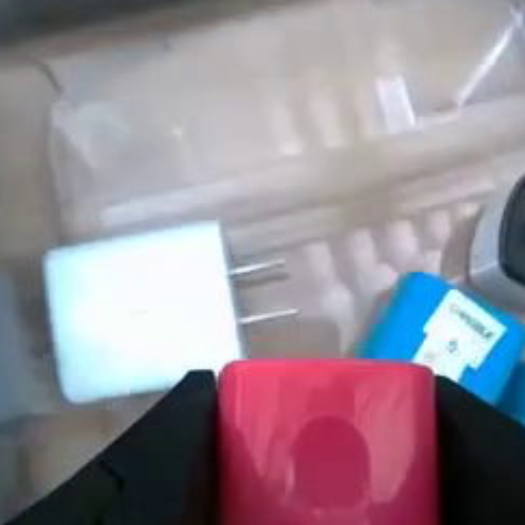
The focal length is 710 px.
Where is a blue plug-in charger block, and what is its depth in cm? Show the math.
Location: (439, 331)
Endpoints: (385, 309), (509, 374)
Size in pixels = sqrt((509 - 385)**2 + (374 - 309)**2) = 140 px
True size ~ 3.2 cm
Depth = focal length * true size / size in pixels = 710 * 3.2 / 140 = 16.2 cm
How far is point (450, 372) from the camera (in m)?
0.163
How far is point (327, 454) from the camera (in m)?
0.082
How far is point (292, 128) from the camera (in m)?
0.206
